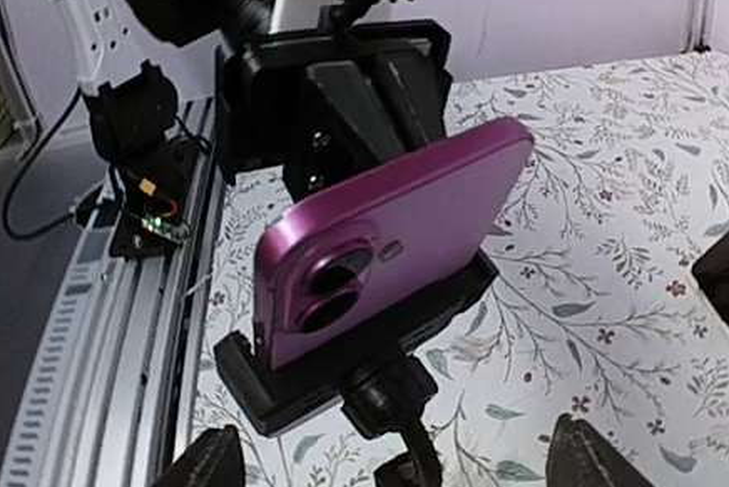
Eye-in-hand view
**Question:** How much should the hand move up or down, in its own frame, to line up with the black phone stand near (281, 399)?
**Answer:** 2.1 cm down.

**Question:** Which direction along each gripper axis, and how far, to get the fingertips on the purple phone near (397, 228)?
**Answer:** 0.1 cm right; 2.5 cm up; 3.8 cm forward.

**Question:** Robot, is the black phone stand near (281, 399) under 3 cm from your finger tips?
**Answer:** Nope.

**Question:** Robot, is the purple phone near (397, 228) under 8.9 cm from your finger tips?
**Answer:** Yep.

